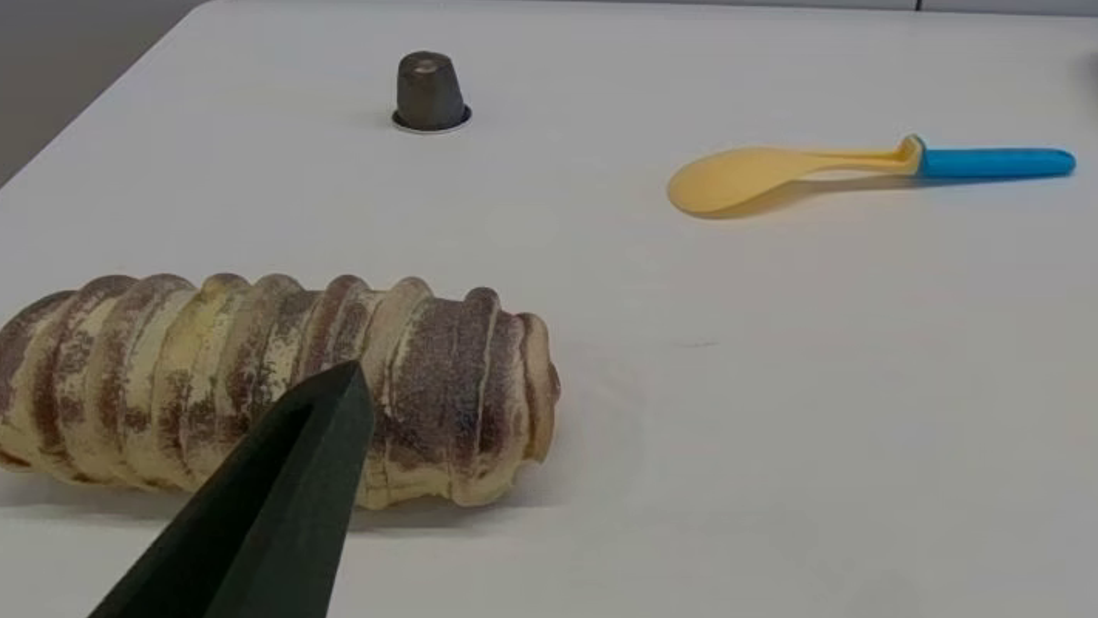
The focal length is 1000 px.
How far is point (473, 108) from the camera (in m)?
0.46
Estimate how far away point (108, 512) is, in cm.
26.1
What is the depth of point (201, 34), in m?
0.52
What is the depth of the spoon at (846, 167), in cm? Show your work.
True size ≈ 15.1 cm
Opposite edges: (667, 187), (1018, 148)
Apparent size = √((1018 - 667)² + (187 - 148)²) = 353 px
Distance from the camera = focal length × true size / apparent size = 1000 × 15.1 / 353 = 42.8 cm
